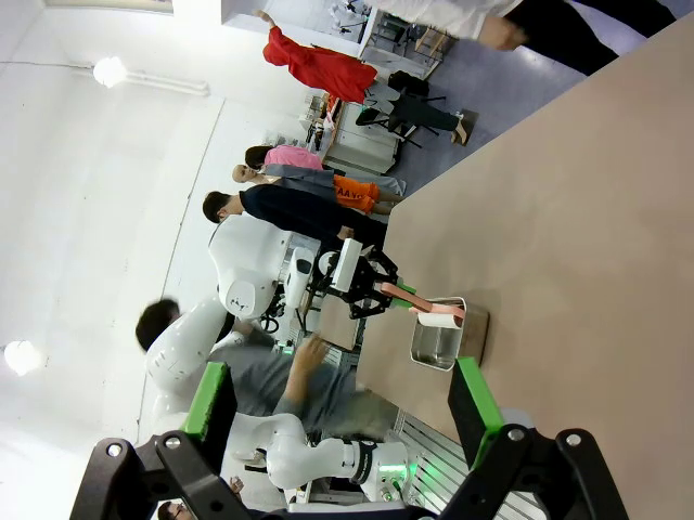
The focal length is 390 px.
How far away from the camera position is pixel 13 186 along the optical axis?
410.1 cm

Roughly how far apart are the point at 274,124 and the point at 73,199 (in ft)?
10.374

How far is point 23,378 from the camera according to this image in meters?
4.020

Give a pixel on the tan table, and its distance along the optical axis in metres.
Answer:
(586, 217), 0.463 metres

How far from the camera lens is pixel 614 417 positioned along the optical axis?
339 millimetres

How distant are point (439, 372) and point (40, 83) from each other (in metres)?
6.769

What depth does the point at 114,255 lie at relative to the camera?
4663 mm

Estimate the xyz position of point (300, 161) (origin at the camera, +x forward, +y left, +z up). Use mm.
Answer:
(3372, 422, 914)

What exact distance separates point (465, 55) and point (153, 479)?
373.8cm

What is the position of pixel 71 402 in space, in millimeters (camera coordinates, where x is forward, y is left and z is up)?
(4252, 3834, -1887)

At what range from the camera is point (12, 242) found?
4085mm

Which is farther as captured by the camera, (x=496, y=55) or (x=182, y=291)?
(x=182, y=291)

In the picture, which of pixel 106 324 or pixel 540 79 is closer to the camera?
pixel 540 79

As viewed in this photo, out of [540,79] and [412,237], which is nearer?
[412,237]

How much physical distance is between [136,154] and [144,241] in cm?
125.1

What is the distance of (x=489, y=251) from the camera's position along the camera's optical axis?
0.686m

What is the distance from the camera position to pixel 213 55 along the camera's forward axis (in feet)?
14.407

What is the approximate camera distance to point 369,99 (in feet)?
8.665
